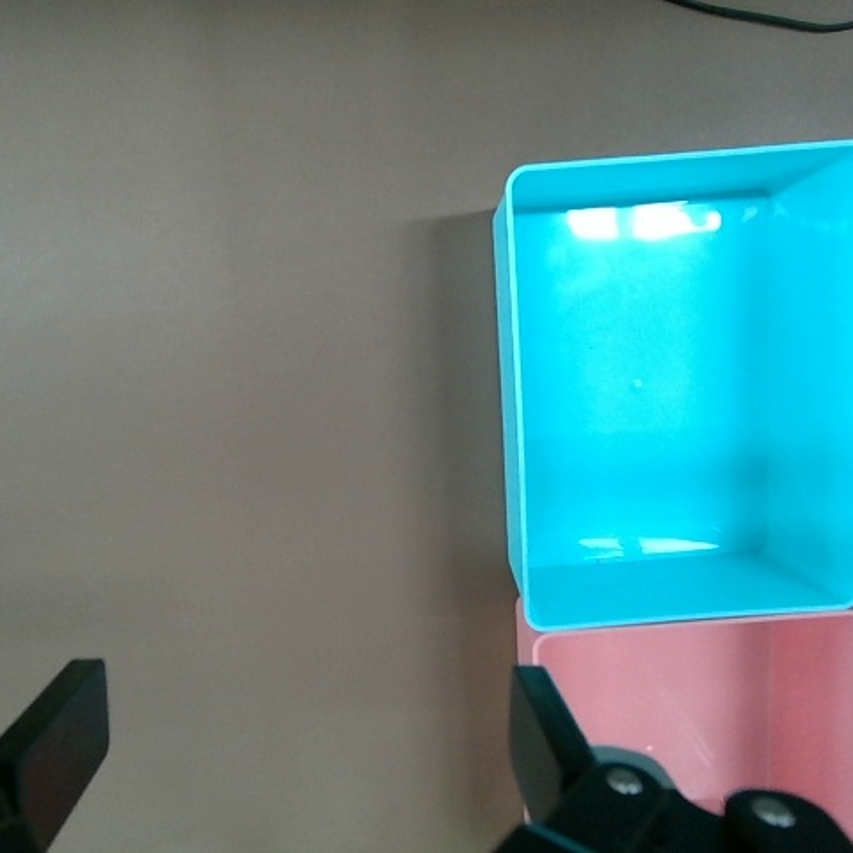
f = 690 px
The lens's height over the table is 56.3cm.
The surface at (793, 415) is 2.7cm above the table.
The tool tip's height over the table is 41.0cm.
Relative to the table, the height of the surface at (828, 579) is 7.4cm.
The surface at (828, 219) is 6.5cm above the table.
